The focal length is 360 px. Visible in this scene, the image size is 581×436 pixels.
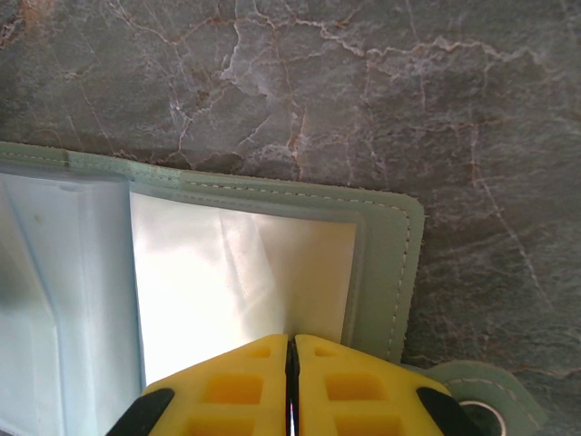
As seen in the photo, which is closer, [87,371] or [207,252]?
[207,252]

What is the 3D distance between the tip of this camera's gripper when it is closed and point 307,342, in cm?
1.3

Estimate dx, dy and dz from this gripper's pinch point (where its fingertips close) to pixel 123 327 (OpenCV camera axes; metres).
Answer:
(-0.053, 0.000, 0.016)

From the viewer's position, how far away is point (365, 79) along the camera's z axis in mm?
76

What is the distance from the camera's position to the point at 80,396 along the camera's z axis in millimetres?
120

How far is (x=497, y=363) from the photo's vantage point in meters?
0.08

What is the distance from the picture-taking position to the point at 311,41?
0.08 metres

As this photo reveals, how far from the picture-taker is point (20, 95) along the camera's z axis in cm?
10.8

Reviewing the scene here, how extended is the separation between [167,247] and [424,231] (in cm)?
6.7

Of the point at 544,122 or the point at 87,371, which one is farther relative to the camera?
the point at 87,371

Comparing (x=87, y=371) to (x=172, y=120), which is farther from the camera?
(x=87, y=371)

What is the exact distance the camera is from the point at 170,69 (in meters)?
0.09

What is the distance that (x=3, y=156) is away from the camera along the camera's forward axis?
0.12 m

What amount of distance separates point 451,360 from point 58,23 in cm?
13.6

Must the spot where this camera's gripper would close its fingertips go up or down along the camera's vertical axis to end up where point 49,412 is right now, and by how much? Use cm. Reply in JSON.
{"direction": "down", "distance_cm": 3.7}

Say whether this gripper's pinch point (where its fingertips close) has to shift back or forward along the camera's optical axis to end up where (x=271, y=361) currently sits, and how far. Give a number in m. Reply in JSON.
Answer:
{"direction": "back", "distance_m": 0.020}

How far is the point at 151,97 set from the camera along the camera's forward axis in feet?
0.31

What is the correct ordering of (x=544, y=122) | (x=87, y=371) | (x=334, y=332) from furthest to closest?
(x=87, y=371)
(x=334, y=332)
(x=544, y=122)

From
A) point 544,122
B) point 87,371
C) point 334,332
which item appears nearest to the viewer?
point 544,122

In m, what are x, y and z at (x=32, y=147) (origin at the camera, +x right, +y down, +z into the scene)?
(-0.083, -0.021, 0.111)

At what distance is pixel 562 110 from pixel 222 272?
0.270 ft

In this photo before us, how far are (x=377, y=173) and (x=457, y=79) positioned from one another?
2.5cm

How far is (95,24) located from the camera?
3.71 inches

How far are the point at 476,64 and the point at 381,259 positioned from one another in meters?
0.04

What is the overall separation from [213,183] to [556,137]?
7.5 centimetres

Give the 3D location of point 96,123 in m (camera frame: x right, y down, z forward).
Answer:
(-0.057, -0.026, 0.101)

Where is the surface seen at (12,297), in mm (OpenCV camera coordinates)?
(-97, 28, 121)
